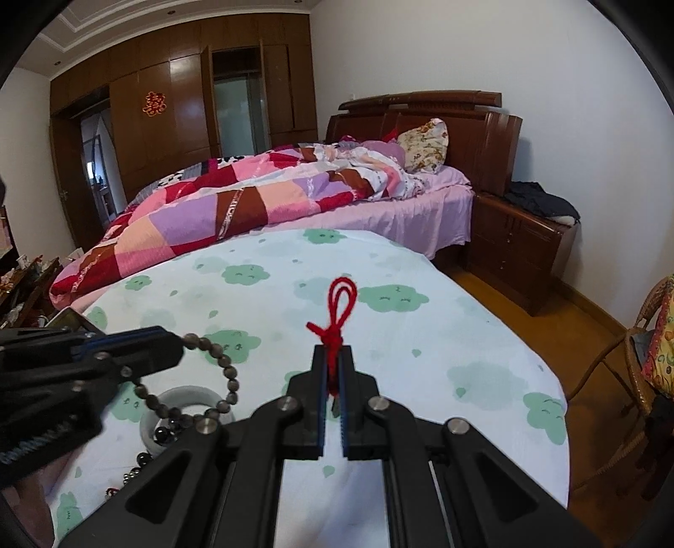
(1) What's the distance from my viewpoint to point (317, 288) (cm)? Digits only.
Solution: 28.0
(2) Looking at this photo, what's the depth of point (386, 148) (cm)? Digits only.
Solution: 128.5
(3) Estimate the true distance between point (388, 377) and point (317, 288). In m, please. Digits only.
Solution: 0.131
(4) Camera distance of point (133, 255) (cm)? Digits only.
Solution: 65.8
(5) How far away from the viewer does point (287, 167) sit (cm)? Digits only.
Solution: 107.8
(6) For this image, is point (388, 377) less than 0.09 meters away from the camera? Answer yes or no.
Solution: no
